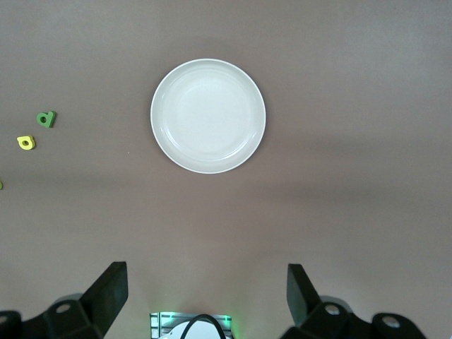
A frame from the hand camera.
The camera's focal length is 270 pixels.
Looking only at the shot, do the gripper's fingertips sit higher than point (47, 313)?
yes

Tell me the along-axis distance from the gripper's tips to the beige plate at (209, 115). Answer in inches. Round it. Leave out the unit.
13

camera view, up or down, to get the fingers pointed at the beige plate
up

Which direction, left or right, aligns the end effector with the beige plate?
left

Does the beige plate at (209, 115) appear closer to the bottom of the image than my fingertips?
no

